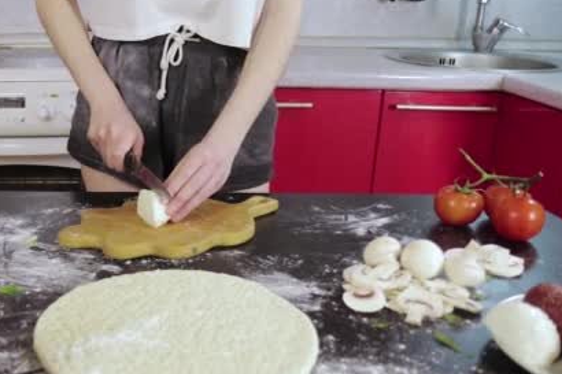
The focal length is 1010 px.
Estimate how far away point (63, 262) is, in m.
1.213
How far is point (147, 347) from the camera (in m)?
1.003
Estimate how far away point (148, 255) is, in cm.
123.8
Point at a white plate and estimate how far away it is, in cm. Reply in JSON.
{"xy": [558, 369], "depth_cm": 95.7}
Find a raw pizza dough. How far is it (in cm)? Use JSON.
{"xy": [177, 344], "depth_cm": 100.6}
